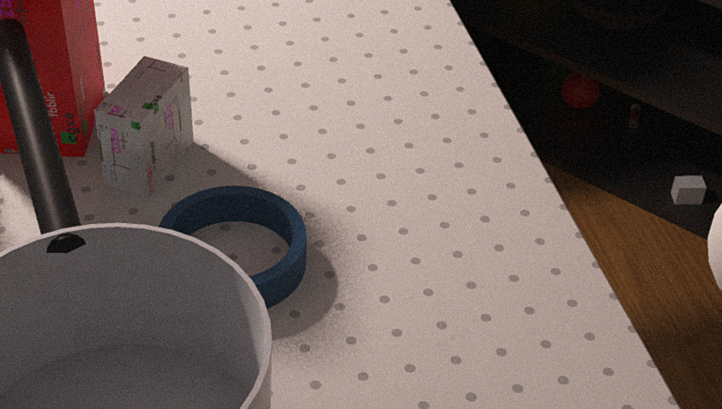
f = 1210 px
Query: What's farther from the viewpoint: the box near (145, 125) or point (103, 43)? Answer in a sentence.
Result: Point (103, 43), it's more distant.
Query: what is distance of point (454, 202) to the camera
Answer in a sentence.
Result: It's about 81.4 cm away.
Query: Find the real distance, not the image one, between point (685, 258) and the box near (145, 125). Tell me briefly.
Result: Best guess: 117.8 cm.
Query: camera to point (665, 135) distance pls
Answer in a sentence.
Result: Its depth is about 196.1 cm.
Query: how about point (460, 11), is it farther than 400 cm from the camera
Reply YES or NO.
Result: NO
Query: is the camera less than 50 cm away from point (165, 55)
Reply YES or NO.
Result: NO
